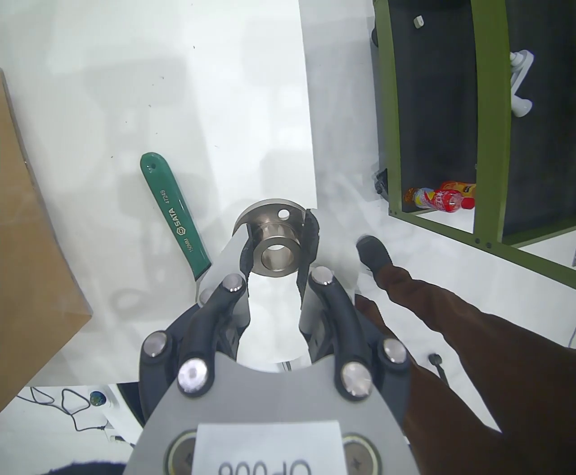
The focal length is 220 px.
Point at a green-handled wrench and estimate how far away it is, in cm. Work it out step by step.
Pixel: (176, 217)
Opposite edges: (165, 219), (187, 208)
Size in pixels = √((187 − 165)² + (219 − 208)²) = 25 px
True size ≈ 2.0 cm
Depth = focal length × true size ÷ size in pixels = 220 × 2.0 ÷ 25 = 17.6 cm
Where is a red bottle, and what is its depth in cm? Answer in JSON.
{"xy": [443, 197], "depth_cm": 57.4}
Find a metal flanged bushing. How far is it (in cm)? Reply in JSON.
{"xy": [274, 254], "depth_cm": 13.6}
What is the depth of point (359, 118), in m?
0.749
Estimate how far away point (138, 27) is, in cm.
14.6
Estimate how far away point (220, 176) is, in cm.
18.3
